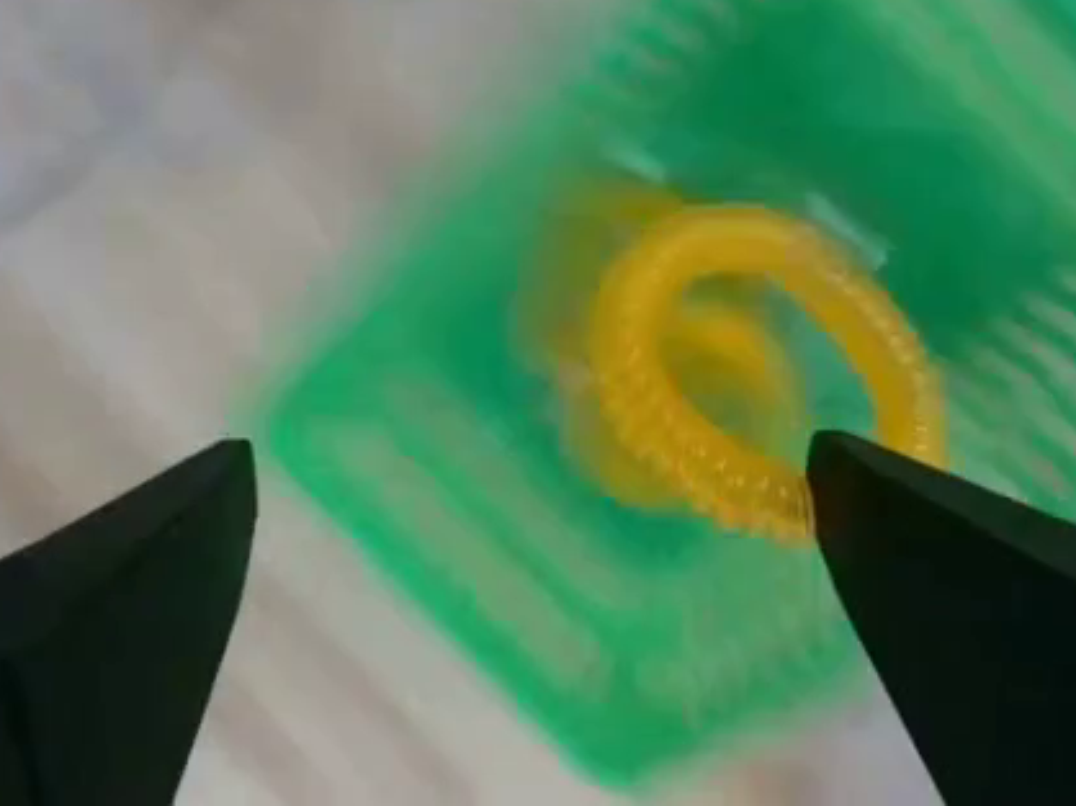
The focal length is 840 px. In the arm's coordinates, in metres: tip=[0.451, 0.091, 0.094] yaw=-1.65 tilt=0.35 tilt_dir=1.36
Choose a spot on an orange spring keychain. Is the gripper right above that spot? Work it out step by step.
Orange spring keychain: at (755, 374)
Going straight down, the gripper lands at: (662, 299)
Offset right in the image ≈ 0.023 m
Offset up in the image ≈ -0.012 m
Image right, in the arm's axes = (cos(yaw), sin(yaw)) = (cos(-1.65), sin(-1.65)) = (-0.079, -0.997)
Image up, in the arm's axes = (-sin(yaw), cos(yaw)) = (0.997, -0.079)
Move = offset right × image right + offset up × image up = 0.023 × (-0.079, -0.997) + (-0.012) × (0.997, -0.079) = (-0.014, -0.022) m
New position = tip + move = (0.451, 0.091) + (-0.014, -0.022) = (0.437, 0.069) m
Length of the move = √((-0.014)² + (-0.022)²) = 0.026 m
Lined up (within 0.02 m)? 0.026 ≥ 0.02, so no
